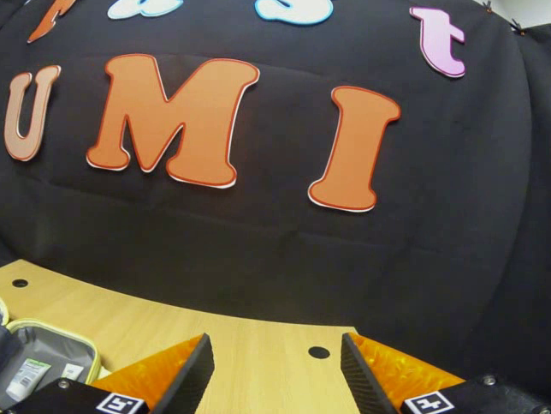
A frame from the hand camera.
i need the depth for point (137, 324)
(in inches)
I'd say 20.6 in.

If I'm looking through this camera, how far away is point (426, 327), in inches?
The camera is 26.5 in from point (426, 327).

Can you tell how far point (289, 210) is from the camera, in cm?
58.2 cm, roughly.

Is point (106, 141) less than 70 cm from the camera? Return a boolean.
True

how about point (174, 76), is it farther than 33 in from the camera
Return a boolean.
False

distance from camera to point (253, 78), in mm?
About 506 mm from the camera.

